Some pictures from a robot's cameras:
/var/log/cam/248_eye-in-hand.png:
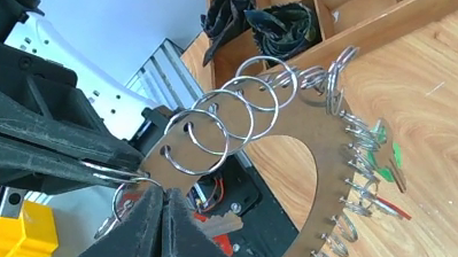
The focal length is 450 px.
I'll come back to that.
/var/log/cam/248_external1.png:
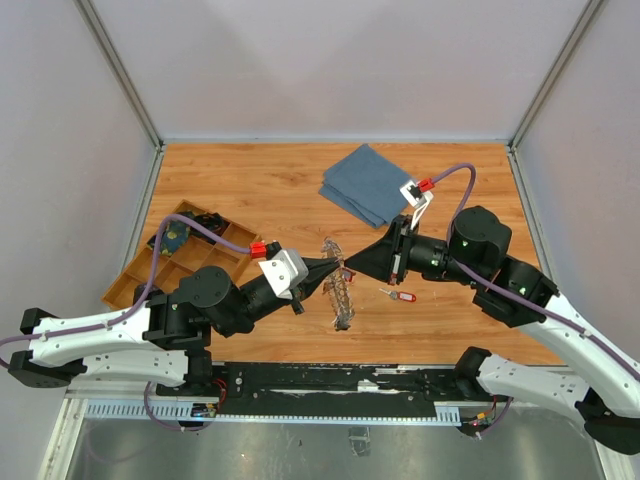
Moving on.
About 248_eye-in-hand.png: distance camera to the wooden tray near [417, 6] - 47.6 cm
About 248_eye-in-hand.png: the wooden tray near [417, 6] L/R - right
